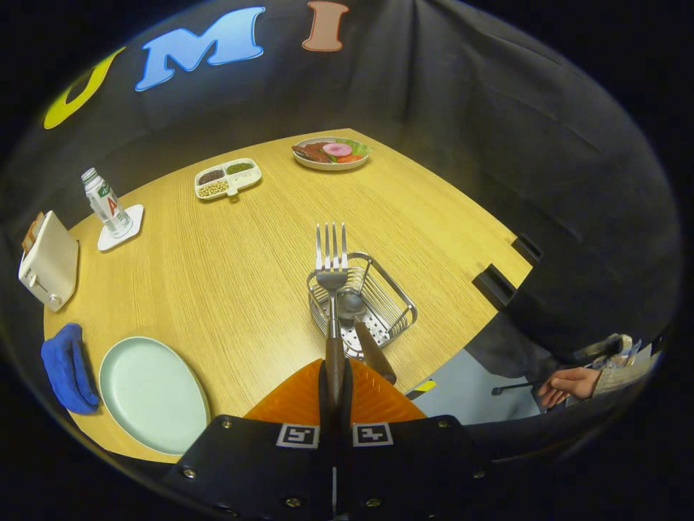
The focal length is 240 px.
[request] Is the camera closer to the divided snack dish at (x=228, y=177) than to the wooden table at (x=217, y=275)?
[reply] nope
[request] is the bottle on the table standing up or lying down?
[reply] the bottle is standing upright.
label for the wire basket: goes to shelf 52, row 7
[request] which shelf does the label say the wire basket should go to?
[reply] shelf 52
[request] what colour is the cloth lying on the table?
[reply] blue
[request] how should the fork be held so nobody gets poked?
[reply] by the handle, prongs pointing away
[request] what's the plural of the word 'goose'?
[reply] geese
